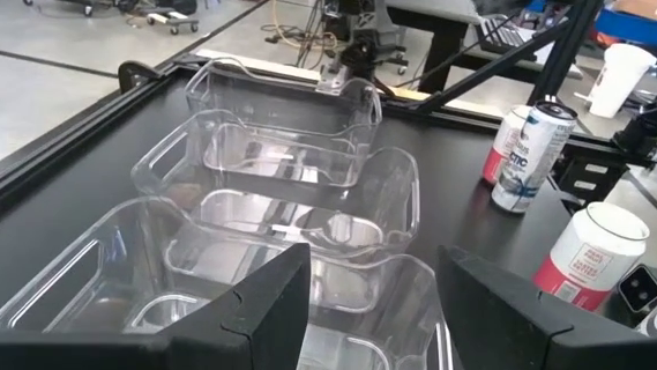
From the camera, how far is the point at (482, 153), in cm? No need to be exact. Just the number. 69
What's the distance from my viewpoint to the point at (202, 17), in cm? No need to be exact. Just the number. 485
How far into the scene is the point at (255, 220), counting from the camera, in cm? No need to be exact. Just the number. 44
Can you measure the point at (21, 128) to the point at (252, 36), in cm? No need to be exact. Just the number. 278
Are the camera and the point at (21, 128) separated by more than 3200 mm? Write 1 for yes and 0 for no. 0
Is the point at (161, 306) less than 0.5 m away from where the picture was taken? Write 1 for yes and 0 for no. 1
